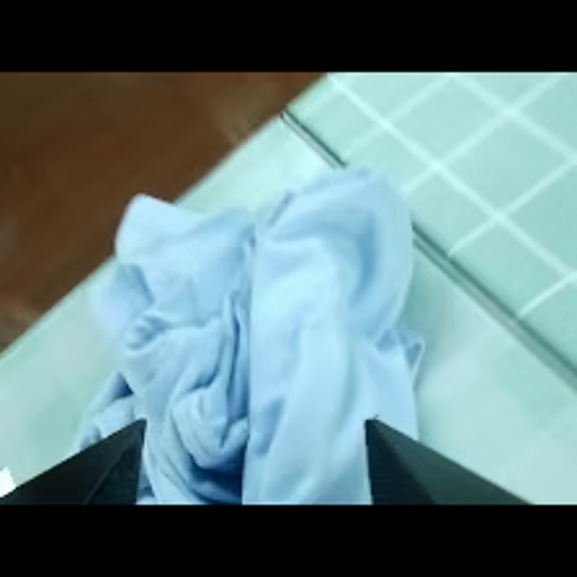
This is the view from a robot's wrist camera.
Operator: what's the real distance point (539, 204) to point (570, 387)
A rough figure will do.
Robot: 98 mm
Operator: depth check: point (485, 104) vs point (570, 387), which is farther
Robot: point (485, 104)
Operator: Which one is closer to the lens, point (96, 418) or point (575, 202), in this image?
Robot: point (575, 202)
Operator: Compute the depth of point (539, 204) in camera coordinates. A rough figure will do.
Robot: 304 mm
Operator: Checking: how far is point (467, 266) from my camera right now? A rough figure will do.
Robot: 308 mm
Operator: How far from the camera would you say point (212, 400) is? A rough figure will do.
Robot: 322 mm
